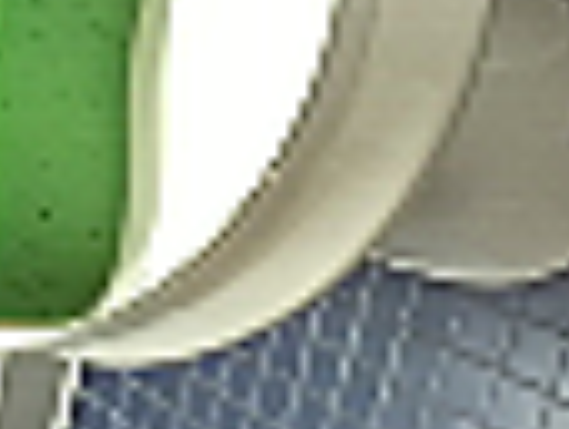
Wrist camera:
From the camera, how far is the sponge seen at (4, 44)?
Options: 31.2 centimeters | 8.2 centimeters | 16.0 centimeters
31.2 centimeters
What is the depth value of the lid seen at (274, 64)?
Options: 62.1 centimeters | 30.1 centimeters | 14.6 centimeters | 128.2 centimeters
30.1 centimeters
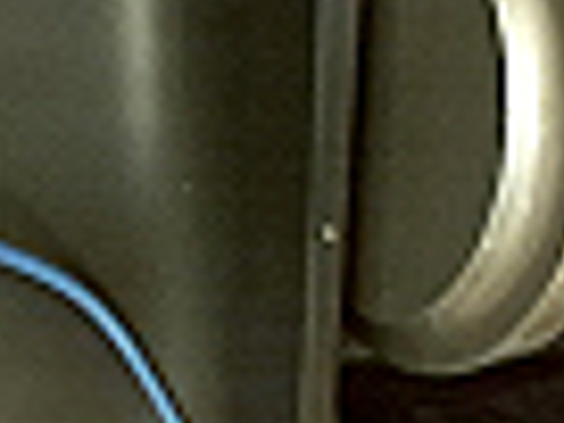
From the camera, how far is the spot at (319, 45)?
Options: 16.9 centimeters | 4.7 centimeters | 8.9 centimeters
16.9 centimeters
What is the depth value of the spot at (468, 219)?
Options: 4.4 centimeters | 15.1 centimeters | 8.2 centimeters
15.1 centimeters
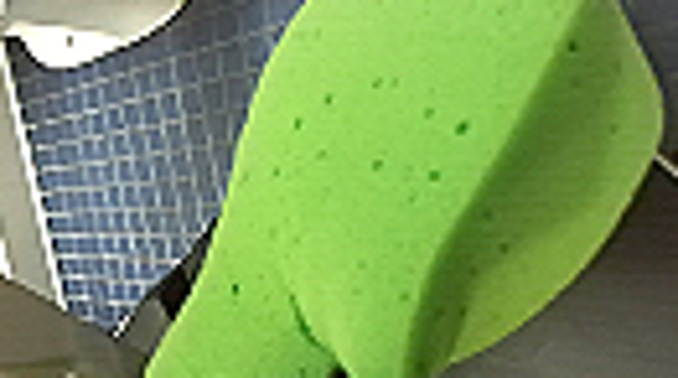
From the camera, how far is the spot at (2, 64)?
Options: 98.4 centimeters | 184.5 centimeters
98.4 centimeters
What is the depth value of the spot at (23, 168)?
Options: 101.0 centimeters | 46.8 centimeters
101.0 centimeters
